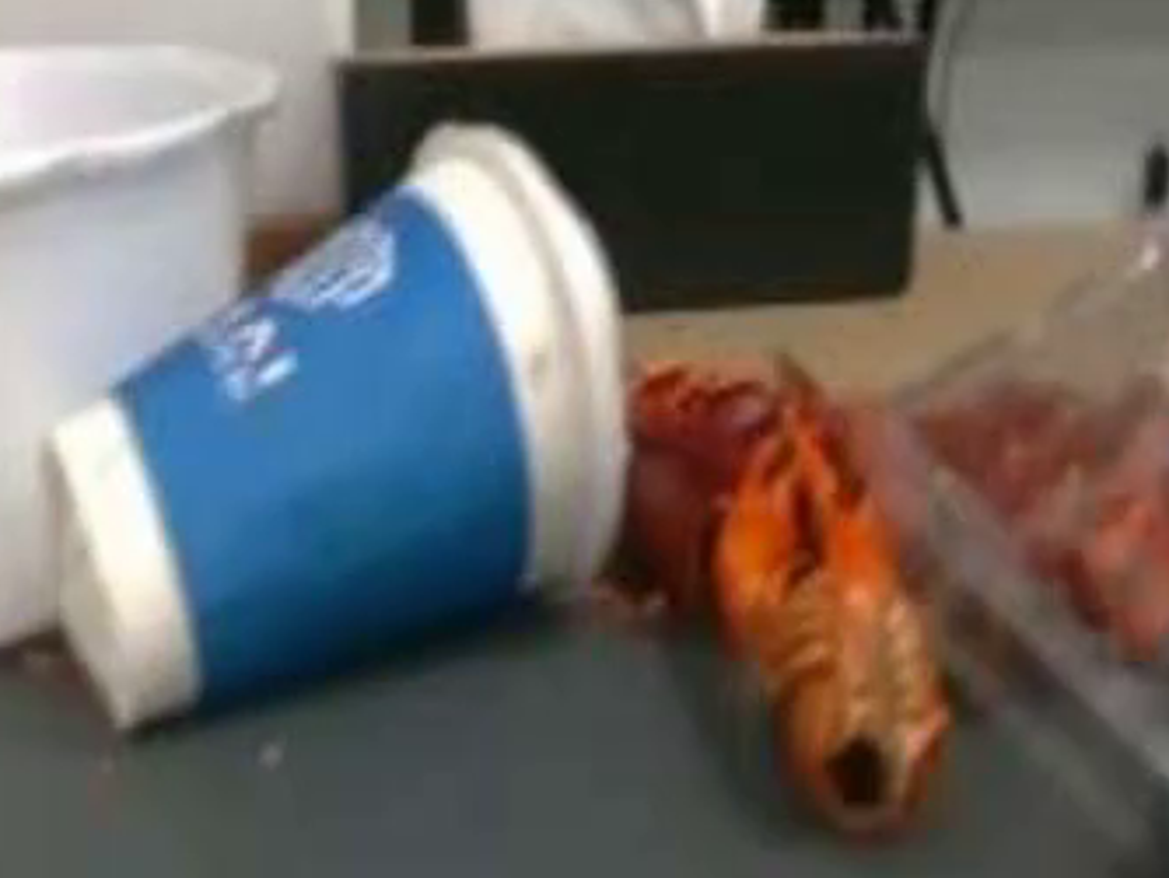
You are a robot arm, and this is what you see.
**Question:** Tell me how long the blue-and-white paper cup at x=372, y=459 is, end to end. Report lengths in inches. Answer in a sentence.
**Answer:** Judging from the image, the blue-and-white paper cup at x=372, y=459 is about 5.1in long.

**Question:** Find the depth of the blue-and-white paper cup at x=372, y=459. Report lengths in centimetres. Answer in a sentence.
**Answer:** The z-distance from the camera to the blue-and-white paper cup at x=372, y=459 is 37.3cm.

